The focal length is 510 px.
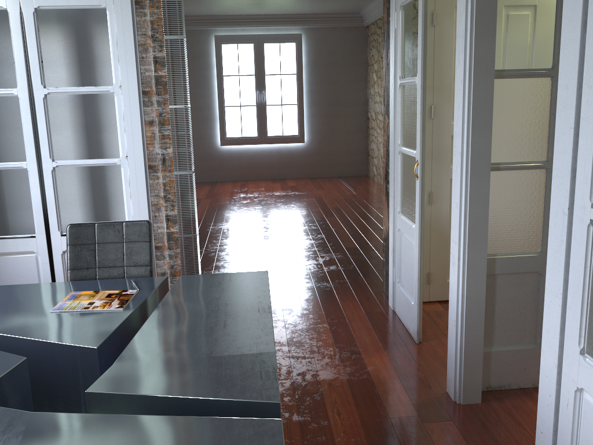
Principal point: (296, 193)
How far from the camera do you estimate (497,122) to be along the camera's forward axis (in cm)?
241

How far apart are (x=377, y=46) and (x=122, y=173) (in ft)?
21.6

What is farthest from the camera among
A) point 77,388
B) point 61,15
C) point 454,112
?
point 61,15

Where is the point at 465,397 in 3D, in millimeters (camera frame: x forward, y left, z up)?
(2533, -837, -1004)

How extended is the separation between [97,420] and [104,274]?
1.30 metres

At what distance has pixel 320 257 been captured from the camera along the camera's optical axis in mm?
4941

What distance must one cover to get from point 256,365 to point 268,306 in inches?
19.2

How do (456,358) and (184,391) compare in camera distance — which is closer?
(184,391)

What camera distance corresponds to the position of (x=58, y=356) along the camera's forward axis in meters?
1.89

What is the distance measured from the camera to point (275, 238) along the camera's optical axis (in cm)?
567

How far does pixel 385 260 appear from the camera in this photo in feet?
12.9

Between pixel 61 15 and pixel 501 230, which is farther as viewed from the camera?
pixel 61 15

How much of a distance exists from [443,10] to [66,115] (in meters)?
2.59

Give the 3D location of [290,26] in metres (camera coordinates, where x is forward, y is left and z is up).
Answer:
(9.33, 0.10, 3.03)

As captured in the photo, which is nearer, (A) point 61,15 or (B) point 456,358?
(B) point 456,358

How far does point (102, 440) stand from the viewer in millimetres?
1322

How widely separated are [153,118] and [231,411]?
2.03 meters

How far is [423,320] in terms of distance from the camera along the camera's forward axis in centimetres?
349

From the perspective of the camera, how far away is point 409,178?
323cm

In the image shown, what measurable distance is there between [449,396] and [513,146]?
4.25 feet

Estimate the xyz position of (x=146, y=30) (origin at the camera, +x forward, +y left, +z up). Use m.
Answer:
(2.99, 0.88, 0.95)

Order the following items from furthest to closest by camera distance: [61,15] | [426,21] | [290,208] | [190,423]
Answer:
1. [290,208]
2. [61,15]
3. [426,21]
4. [190,423]

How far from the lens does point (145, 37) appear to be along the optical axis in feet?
9.82
